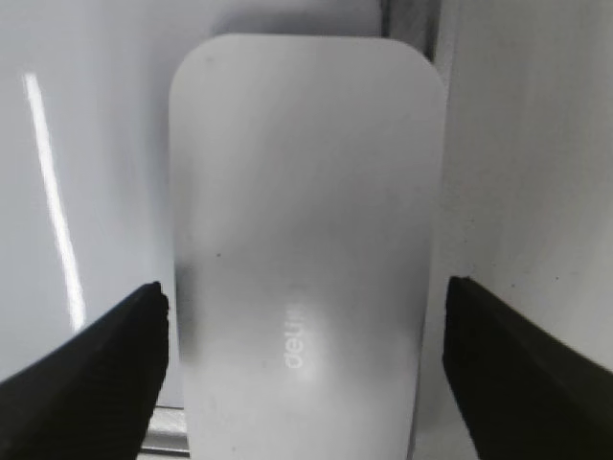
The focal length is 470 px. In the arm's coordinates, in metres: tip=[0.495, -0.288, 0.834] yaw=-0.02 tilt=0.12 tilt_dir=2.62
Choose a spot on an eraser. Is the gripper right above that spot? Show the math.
Eraser: at (302, 249)
Spot straight below the gripper: (304, 311)
Error right in the picture ≈ 0.000 m
Error up in the picture ≈ 0.020 m
Picture right, in the arm's axes = (cos(yaw), sin(yaw)) = (cos(-0.02), sin(-0.02)) = (1.000, -0.020)
Picture up, in the arm's axes = (-sin(yaw), cos(yaw)) = (0.020, 1.000)
Move = error right × picture right + error up × picture up = 0.000 × (1.000, -0.020) + 0.020 × (0.020, 1.000) = (0.000, 0.020) m
New position = tip + move = (0.495, -0.288) + (0.000, 0.020) = (0.495, -0.268) m
Distance to move = √(0.000² + 0.020²) = 0.02000 m
Lined up (within 0.02 m)? 0.02000 ≥ 0.02, so no
